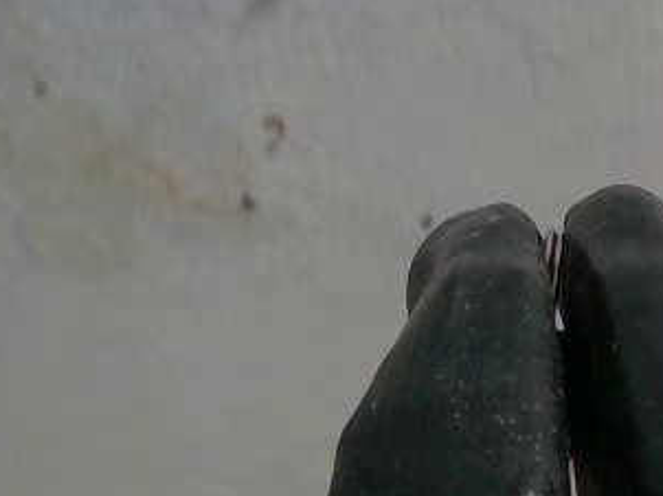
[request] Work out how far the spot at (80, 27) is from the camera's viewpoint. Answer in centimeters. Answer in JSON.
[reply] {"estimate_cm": 28.4}
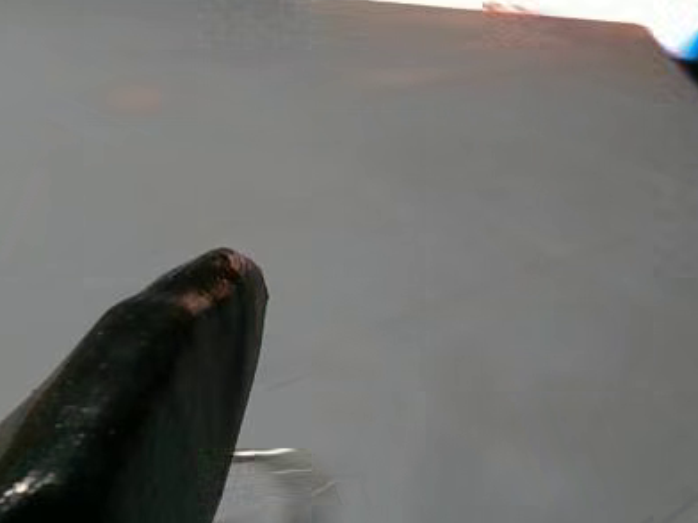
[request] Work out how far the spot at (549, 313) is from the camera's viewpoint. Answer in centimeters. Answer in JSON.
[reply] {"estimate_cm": 31.7}
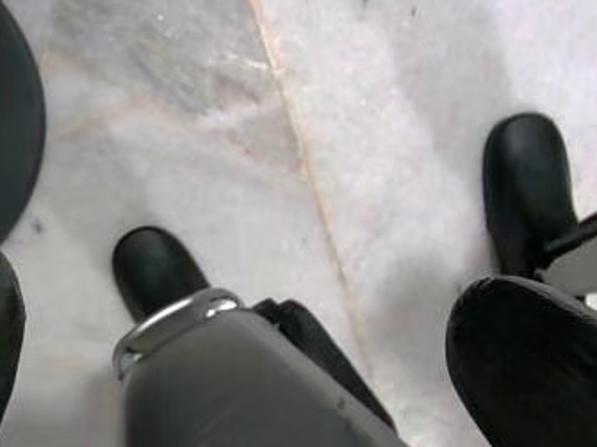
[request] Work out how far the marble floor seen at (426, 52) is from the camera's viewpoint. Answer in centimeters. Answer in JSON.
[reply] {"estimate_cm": 63.5}
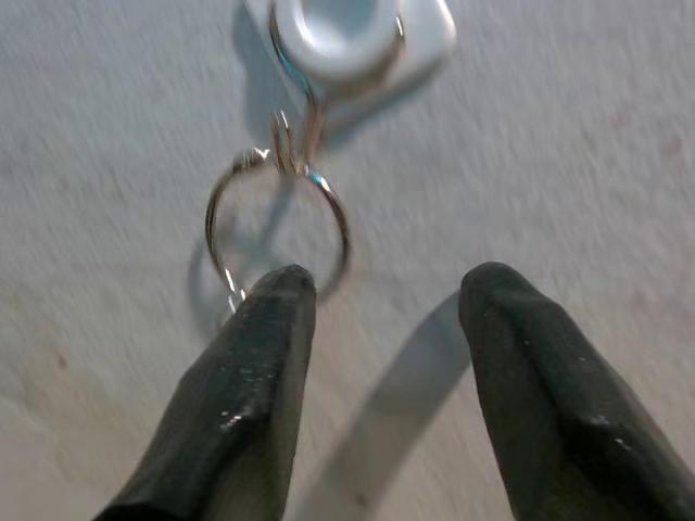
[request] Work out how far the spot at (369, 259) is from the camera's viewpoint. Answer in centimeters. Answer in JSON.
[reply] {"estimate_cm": 12.1}
